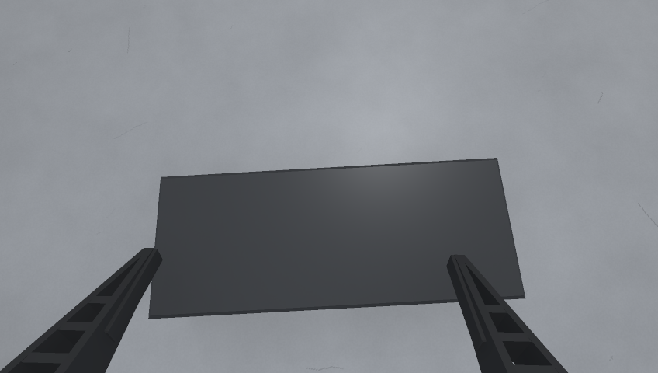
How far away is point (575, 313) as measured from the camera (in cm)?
14.5

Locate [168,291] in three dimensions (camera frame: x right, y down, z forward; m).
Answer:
(-0.062, 0.040, 0.119)

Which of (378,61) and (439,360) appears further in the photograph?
(378,61)

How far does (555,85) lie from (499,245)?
0.12 metres

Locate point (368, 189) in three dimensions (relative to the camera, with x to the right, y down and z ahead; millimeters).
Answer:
(17, 1, 127)

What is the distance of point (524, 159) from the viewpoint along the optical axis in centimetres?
16.4

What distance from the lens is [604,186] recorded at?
0.16 meters

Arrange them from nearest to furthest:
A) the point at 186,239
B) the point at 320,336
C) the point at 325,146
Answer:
the point at 186,239
the point at 320,336
the point at 325,146

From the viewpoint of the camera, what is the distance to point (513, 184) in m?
0.16

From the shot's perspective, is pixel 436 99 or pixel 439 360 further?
pixel 436 99

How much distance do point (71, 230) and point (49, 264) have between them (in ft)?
0.06

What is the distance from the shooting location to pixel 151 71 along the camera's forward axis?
0.597 ft

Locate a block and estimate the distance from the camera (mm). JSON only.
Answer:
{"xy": [329, 238], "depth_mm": 122}

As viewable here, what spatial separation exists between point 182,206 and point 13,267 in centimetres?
10.8

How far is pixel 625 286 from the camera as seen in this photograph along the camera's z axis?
14.7 cm

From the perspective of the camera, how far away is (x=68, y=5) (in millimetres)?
195

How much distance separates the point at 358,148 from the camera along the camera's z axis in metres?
0.17
